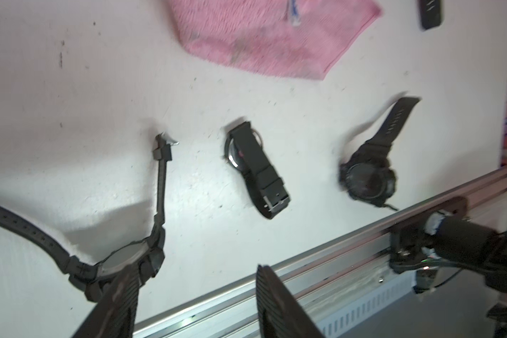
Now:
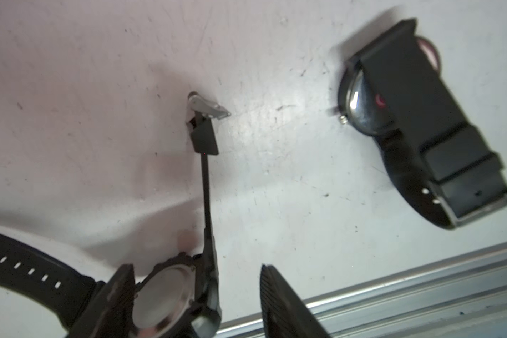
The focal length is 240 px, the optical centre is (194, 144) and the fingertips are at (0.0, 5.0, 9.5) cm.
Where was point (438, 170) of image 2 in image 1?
[262, 183]
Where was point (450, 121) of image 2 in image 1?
[265, 163]
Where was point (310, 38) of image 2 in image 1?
[212, 121]
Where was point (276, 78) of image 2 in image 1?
[197, 136]
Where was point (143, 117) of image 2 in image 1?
[129, 144]
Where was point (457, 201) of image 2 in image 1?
[271, 199]
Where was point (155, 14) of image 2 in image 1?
[147, 96]
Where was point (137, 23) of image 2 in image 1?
[138, 98]
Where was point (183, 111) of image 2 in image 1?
[151, 145]
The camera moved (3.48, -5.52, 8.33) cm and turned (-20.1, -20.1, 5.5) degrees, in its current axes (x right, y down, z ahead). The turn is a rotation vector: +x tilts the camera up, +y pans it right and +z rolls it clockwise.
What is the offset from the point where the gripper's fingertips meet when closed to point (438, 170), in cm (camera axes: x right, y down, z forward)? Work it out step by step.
Same point in image 1: (262, 183)
Lens distortion: small
With the camera's turn undone = (262, 183) rotated by (20.1, 20.1, -5.5) degrees = (370, 84)
Parallax in y = 84 - 170 = -86 px
Pixels from centre = 84 - 144 = -60 px
Depth = (focal length × move down - pixels from centre × move ahead) / parallax = (240 × (-5.52) - (-60) × 8.33) / (-86) = (-1324.8 - (-499.8)) / (-86) = -825 / (-86) = 9.6 cm
Right of the camera = (x - centre x) × depth / focal length = (438 - 194) × 9.6 / 240 = 9.8 cm
Down from the camera = (y - centre y) × depth / focal length = (170 - 144) × 9.6 / 240 = 1.0 cm
Offset = (right, down, depth) - fingertips = (9.8, 1.0, 9.6) - (0.0, 5.0, 9.5) = (9.8, -4.0, 0.1) cm
Is that point where the fingertips would close? no
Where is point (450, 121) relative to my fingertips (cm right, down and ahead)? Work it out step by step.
Same point in image 1: (265, 163)
Lens distortion: small
With the camera's turn undone = (265, 163) rotated by (20.1, 20.1, -5.5) degrees = (376, 58)
Parallax in x = 376 - 450 = -74 px
Pixels from centre = 376 - 194 = 182 px
Depth = (focal length × move right - pixels from centre × move ahead) / parallax = (240 × 3.48 - 182 × 8.33) / (-74) = (835.2 - 1516.06) / (-74) = -680.86 / (-74) = 9.2 cm
Right of the camera = (x - centre x) × depth / focal length = (450 - 194) × 9.2 / 240 = 9.8 cm
Down from the camera = (y - centre y) × depth / focal length = (121 - 144) × 9.2 / 240 = -0.9 cm
Offset = (right, down, depth) - fingertips = (9.8, -0.9, 9.2) - (0.0, 5.0, 9.5) = (9.8, -5.9, -0.3) cm
Is that point where the fingertips would close? no
